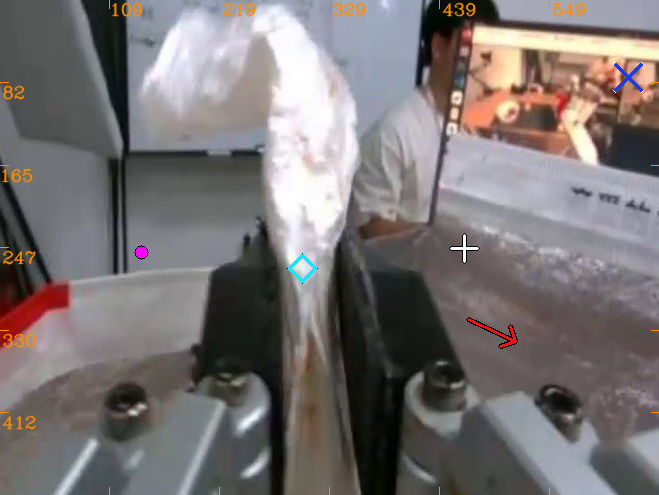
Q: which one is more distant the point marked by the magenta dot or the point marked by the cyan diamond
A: The point marked by the magenta dot
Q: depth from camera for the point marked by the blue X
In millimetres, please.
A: 1101mm
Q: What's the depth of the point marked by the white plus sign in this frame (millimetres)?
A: 267mm
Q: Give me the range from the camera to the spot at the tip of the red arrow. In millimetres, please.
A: 246mm
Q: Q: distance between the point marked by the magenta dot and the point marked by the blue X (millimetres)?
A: 2224mm
